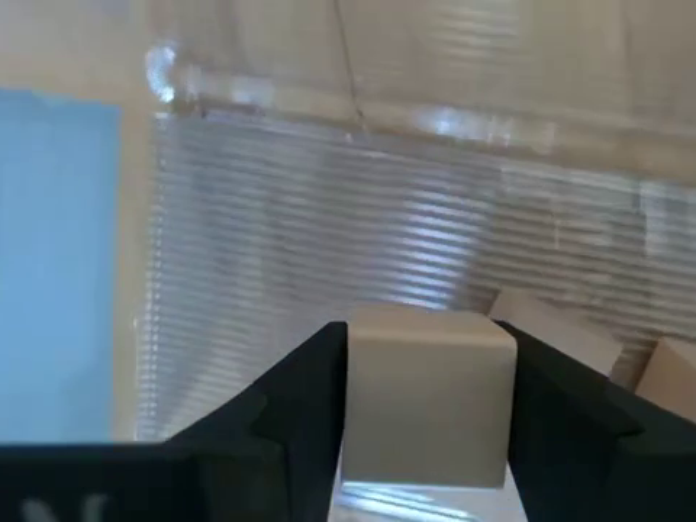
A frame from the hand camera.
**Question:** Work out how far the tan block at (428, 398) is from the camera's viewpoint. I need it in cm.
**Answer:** Roughly 8.5 cm from the viewpoint.

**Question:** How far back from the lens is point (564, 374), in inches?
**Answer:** Roughly 2.9 in.

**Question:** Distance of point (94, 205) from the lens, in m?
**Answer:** 0.152 m.

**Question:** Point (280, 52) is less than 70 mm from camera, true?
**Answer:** No.

